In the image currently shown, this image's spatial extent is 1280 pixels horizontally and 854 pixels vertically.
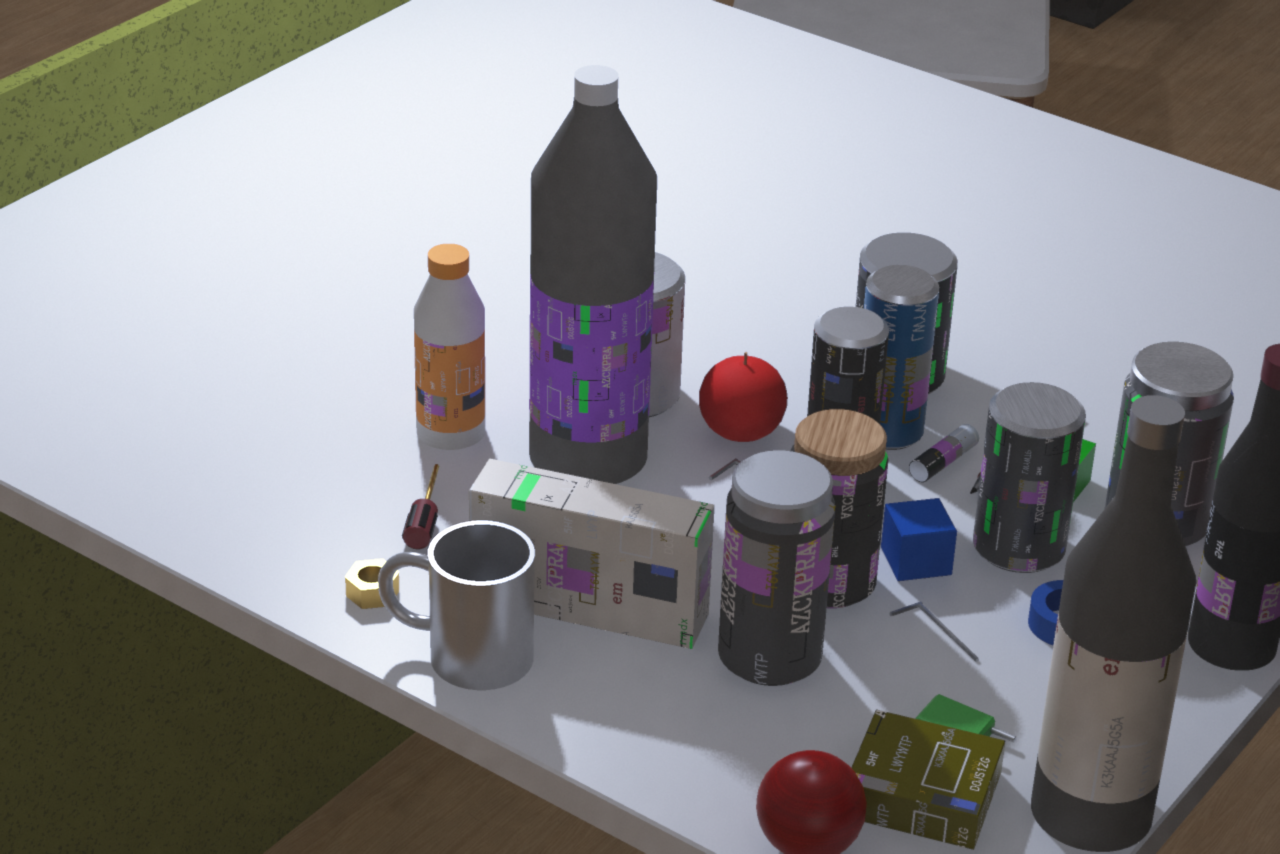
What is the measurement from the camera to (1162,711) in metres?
1.578

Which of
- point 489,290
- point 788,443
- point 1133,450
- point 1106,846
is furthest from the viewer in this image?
point 489,290

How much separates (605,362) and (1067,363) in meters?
0.421

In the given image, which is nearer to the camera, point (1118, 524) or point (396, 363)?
point (1118, 524)

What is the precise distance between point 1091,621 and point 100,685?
1.318 m

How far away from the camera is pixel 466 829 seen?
297.5cm

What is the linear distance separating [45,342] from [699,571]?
61.7 centimetres

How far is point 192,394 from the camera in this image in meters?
2.017

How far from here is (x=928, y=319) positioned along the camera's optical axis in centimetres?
192.2

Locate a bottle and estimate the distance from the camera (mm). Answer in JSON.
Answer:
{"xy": [449, 353], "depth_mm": 1918}

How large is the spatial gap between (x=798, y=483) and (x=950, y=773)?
20.5 centimetres

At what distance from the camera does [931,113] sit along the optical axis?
7.991 feet

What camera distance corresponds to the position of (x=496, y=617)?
5.600ft

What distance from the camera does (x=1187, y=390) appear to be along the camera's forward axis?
5.954 ft

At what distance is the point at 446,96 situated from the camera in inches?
95.91

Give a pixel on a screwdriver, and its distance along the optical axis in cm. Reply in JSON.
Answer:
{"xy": [421, 518], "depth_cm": 185.9}

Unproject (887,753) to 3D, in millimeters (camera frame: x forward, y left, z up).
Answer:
(1655, -154, -204)

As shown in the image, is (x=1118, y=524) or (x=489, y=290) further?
(x=489, y=290)

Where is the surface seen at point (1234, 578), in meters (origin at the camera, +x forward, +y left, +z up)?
(1.739, -0.390, -0.099)
